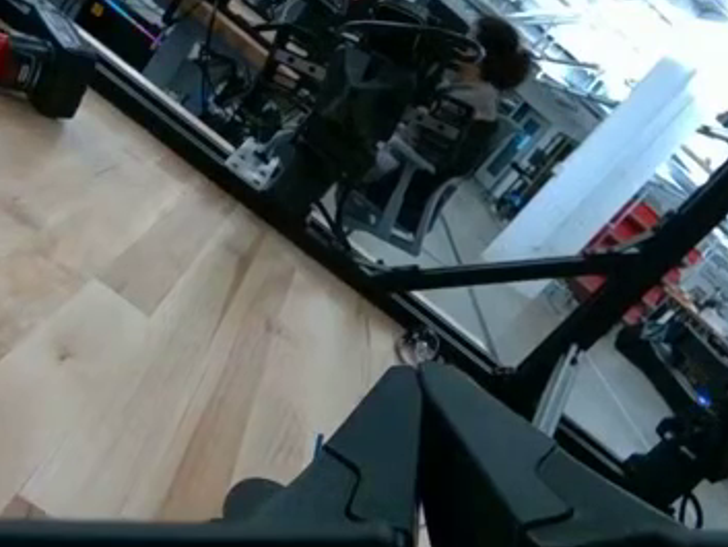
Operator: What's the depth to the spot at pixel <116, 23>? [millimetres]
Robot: 2241 mm
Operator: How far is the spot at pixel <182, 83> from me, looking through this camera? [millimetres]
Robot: 2333 mm
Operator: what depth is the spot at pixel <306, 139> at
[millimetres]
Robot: 733 mm
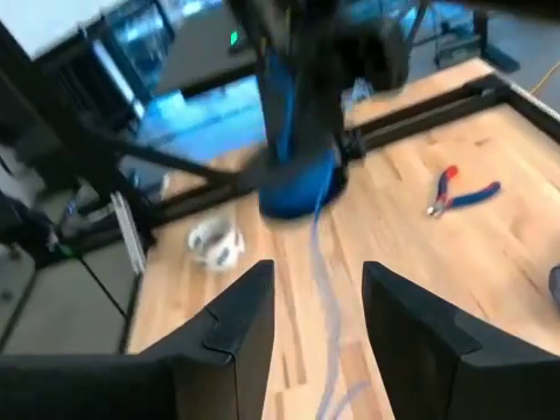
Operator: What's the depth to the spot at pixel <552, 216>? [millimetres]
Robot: 486 mm
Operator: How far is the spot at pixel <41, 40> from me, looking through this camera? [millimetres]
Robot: 2350 mm
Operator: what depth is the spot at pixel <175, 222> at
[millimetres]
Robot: 777 mm
